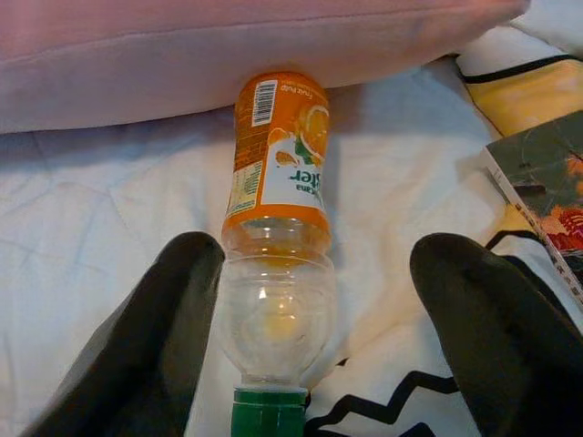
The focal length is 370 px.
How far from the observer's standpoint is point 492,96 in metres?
0.24

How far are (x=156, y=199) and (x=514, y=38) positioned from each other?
0.792ft

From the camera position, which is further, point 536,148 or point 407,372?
point 536,148

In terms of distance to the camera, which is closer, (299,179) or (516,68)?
(299,179)

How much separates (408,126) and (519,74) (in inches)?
2.86

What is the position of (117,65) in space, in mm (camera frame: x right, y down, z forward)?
(-82, -71, 175)

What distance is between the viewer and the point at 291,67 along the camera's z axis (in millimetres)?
190

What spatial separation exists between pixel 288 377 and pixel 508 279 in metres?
0.10

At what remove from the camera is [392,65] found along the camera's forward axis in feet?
0.62

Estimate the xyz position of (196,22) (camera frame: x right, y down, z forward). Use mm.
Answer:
(-41, -86, 164)

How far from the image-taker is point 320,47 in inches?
6.93

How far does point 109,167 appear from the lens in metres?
0.23

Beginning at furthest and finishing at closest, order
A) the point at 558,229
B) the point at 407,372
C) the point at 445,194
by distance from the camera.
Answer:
the point at 445,194, the point at 558,229, the point at 407,372

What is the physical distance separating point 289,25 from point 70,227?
0.16 m

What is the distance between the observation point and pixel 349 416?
0.474ft

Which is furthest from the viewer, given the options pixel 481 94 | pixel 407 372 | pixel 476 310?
pixel 481 94

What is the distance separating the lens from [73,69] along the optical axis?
174 millimetres

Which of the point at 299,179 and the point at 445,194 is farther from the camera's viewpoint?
the point at 445,194

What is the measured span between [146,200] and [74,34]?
0.09 meters

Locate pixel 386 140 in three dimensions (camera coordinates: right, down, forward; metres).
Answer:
(0.062, -0.049, 0.240)

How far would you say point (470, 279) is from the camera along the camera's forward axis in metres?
0.08

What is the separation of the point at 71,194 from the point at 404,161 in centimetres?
20.3

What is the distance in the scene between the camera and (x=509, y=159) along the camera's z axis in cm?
19.9
